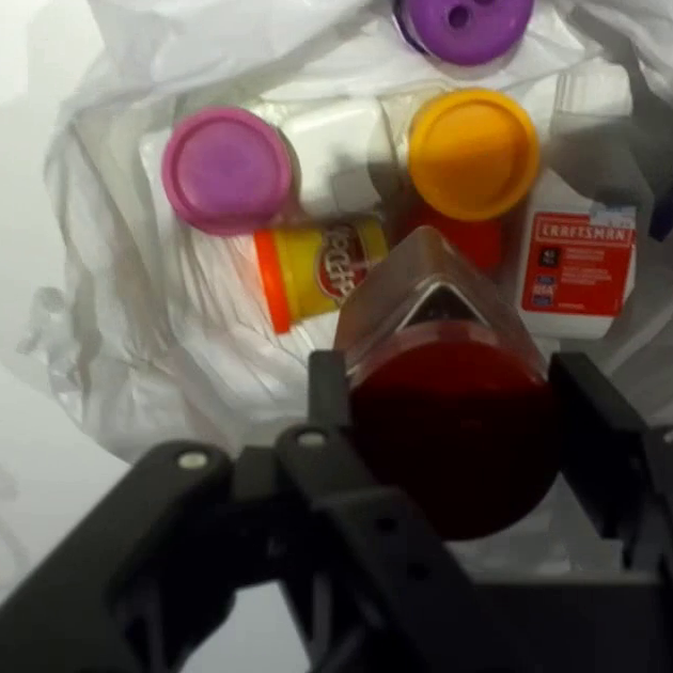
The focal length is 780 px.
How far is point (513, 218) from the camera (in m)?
0.348
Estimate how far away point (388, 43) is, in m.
0.328
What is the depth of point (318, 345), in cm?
38.0
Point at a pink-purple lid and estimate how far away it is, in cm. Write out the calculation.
Position in the image: (225, 158)
Edges: (162, 171), (292, 171)
Size in pixels = 292 − 162 = 130 px
Actual size ≈ 5.1 cm
Distance from the camera = focal length × actual size / size in pixels = 780 × 5.1 / 130 = 30.6 cm
